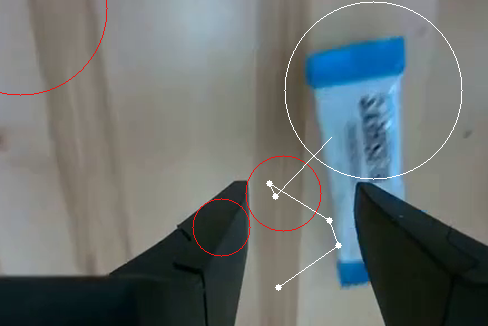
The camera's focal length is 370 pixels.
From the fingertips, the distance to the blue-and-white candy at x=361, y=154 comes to 3cm.
